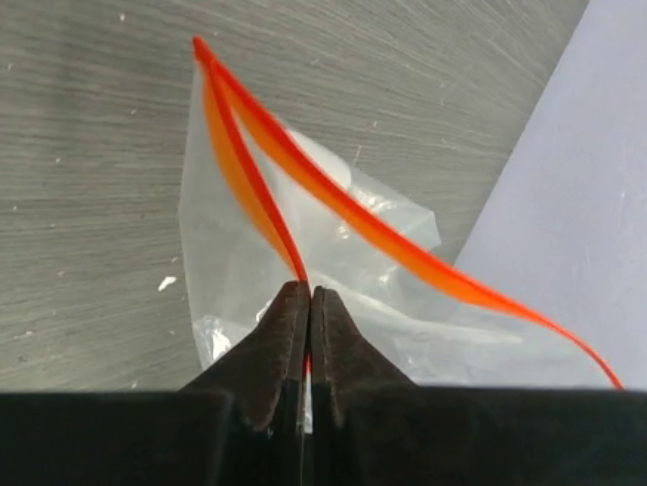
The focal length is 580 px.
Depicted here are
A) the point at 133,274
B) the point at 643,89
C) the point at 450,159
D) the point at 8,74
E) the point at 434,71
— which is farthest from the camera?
the point at 643,89

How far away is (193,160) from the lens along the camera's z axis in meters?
0.250

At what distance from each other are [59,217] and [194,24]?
0.087 meters

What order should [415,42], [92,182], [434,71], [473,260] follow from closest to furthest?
[92,182] < [415,42] < [434,71] < [473,260]

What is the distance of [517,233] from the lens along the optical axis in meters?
0.750

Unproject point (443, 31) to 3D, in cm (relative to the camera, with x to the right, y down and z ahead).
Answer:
(8.0, -14.1, 38.4)

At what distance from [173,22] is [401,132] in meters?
0.232

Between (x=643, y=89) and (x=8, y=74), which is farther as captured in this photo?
(x=643, y=89)

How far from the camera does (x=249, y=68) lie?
251 millimetres

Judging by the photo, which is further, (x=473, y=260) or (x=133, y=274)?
(x=473, y=260)

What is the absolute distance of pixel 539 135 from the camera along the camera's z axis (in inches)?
28.20

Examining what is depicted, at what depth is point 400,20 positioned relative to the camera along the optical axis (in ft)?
1.090

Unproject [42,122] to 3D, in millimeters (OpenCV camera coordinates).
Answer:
(-91, -39, 185)

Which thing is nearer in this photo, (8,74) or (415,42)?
(8,74)

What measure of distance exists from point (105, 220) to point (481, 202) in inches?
21.16

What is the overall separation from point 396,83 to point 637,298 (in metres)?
0.486

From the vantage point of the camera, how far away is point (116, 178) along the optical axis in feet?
0.728

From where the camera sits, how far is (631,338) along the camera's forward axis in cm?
69.6

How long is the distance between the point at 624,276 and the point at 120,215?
638mm

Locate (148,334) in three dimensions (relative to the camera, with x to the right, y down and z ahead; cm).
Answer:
(-8.7, 4.5, 29.0)

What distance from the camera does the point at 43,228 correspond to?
20.6 centimetres

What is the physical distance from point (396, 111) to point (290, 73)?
12.7 centimetres

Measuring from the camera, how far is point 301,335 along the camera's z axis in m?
0.107
